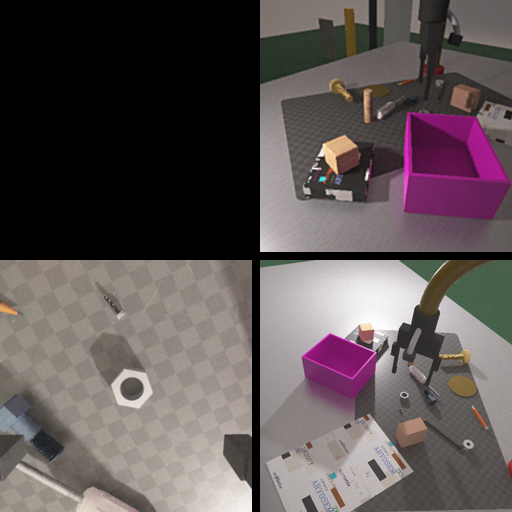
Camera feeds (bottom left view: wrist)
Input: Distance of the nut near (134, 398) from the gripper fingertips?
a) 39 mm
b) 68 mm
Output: b) 68 mm
